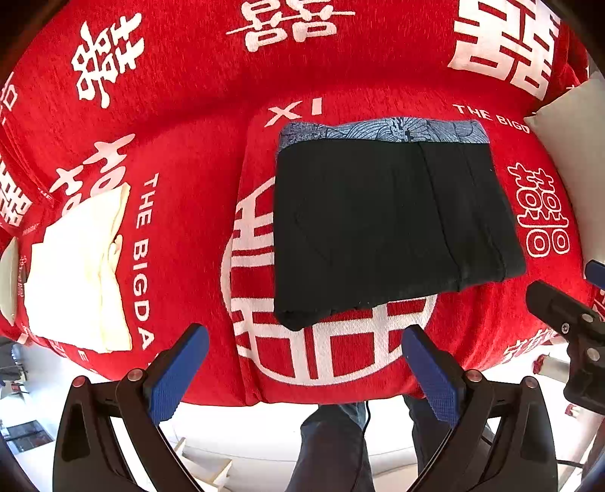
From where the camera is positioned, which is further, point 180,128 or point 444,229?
point 180,128

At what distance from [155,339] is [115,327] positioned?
0.092 m

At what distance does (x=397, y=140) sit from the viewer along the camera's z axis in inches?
8.41

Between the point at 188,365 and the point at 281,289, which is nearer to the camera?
the point at 188,365

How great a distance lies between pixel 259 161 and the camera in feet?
1.099

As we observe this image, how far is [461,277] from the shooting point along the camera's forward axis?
17.7 cm

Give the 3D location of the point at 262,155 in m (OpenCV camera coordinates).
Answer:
(-0.065, -0.158, 0.335)

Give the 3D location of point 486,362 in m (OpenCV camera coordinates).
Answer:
(0.269, 0.156, 0.240)

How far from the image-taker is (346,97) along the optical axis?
327mm

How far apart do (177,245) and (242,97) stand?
0.913ft

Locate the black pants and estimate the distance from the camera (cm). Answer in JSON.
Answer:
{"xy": [385, 223], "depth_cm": 19.9}

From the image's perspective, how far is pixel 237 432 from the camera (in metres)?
0.846

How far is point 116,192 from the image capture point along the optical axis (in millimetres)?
325

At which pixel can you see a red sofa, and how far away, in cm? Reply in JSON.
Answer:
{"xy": [189, 151], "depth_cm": 34.4}

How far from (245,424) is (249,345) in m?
0.889

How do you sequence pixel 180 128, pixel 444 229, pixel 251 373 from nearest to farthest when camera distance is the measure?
pixel 444 229 → pixel 251 373 → pixel 180 128

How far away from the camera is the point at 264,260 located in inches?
11.45

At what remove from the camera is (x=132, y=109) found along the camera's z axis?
27.9cm

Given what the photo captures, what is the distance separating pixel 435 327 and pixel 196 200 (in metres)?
0.374
